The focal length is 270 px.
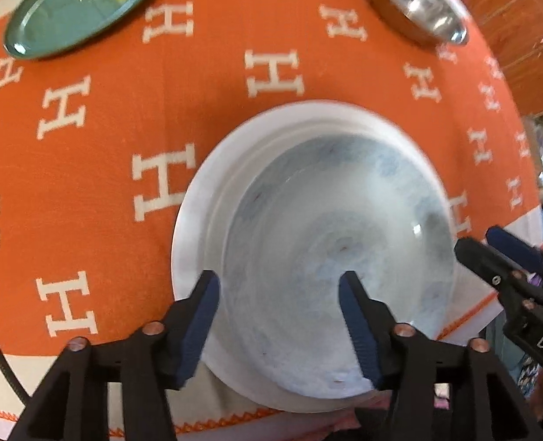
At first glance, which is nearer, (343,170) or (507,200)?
(343,170)

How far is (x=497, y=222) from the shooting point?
0.249 meters

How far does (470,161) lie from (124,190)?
337 mm

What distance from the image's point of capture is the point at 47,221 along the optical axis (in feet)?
0.463

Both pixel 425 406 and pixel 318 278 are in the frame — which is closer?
pixel 425 406

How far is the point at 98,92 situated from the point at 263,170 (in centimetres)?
14.2

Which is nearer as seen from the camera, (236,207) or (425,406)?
(425,406)

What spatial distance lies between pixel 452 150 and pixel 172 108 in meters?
0.271

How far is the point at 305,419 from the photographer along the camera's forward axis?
0.173m

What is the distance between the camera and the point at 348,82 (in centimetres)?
20.8

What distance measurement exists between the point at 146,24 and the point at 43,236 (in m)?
0.188

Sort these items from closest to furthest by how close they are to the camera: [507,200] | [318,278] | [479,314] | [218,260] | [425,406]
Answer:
[425,406] → [218,260] → [318,278] → [479,314] → [507,200]

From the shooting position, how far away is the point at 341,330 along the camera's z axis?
182 mm

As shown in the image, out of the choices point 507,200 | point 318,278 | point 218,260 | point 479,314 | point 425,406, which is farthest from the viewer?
point 507,200

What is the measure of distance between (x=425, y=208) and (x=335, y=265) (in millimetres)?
88

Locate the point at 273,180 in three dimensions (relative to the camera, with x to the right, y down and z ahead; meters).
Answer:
(0.001, -0.024, 0.163)

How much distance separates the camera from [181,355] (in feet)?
0.232

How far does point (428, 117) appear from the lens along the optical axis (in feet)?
0.752

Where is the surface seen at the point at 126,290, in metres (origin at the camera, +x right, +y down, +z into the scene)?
(-0.094, 0.046, 0.153)

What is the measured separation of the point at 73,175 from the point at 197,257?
0.108m

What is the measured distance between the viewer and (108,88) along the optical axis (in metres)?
0.158

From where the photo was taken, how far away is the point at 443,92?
242mm

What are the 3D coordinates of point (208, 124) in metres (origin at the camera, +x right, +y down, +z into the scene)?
(-0.044, -0.066, 0.175)
